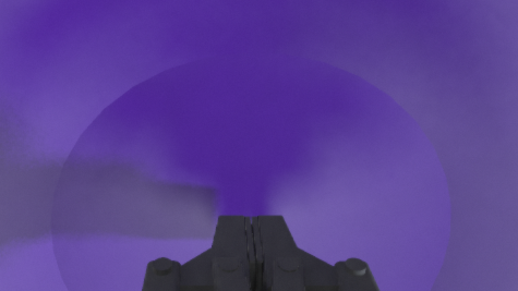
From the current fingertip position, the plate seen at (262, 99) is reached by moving 0 centimeters to the right, 4 centimeters up and 1 centimeter forward.
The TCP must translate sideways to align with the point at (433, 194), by 5 centimeters to the right.
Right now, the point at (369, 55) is 6 centimeters from the gripper tips.
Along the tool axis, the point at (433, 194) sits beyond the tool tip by 1 centimeter.
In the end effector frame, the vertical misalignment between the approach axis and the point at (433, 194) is 1 centimeter up.
